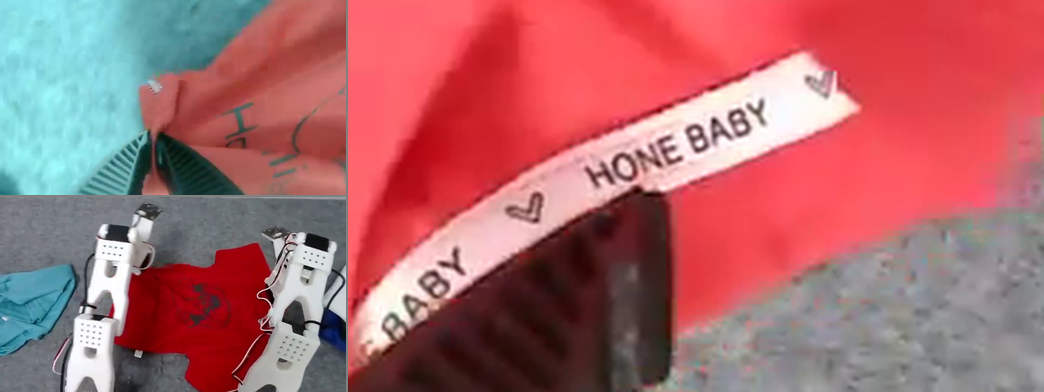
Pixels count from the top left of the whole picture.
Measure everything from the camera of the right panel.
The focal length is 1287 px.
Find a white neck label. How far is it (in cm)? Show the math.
Pixel: (596, 169)
Endpoints: (358, 308), (831, 72)
Span in pixels = sqrt((831 - 358)**2 + (308 - 72)**2) = 529 px
True span ~ 7.3 cm
Depth = focal length * true span / span in pixels = 1287 * 7.3 / 529 = 17.8 cm
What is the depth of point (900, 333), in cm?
18.5
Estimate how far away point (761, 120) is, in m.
0.168
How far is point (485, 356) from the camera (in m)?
0.106
